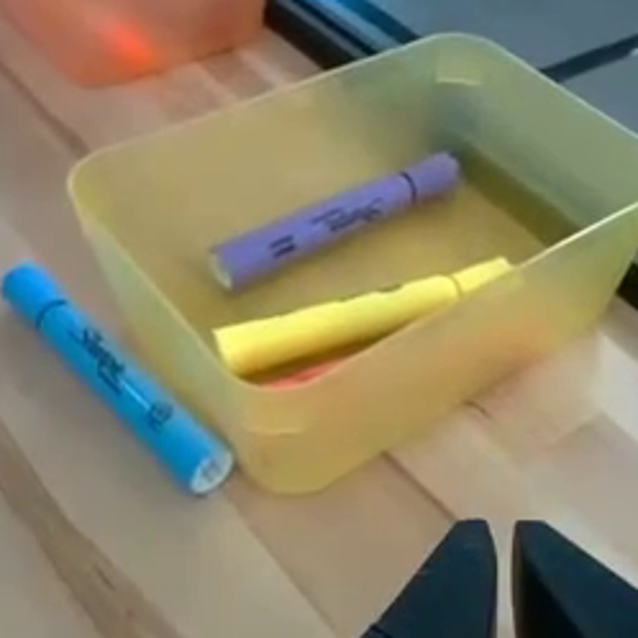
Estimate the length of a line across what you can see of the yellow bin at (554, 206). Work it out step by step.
Real size ≈ 13.5 cm
Edge pixels: (305, 83), (480, 387)
Apparent size = √((480 - 305)² + (387 - 83)²) = 351 px
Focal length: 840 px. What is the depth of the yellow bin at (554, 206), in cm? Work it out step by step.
Distance from the camera = focal length × real size / apparent size = 840 × 13.5 / 351 = 32.3 cm
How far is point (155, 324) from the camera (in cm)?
26.3
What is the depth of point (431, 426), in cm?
30.2
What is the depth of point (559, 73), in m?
2.081
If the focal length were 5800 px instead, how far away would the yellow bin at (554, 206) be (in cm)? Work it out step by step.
Distance from the camera = focal length × real size / apparent size = 5800 × 13.5 / 351 = 223.1 cm
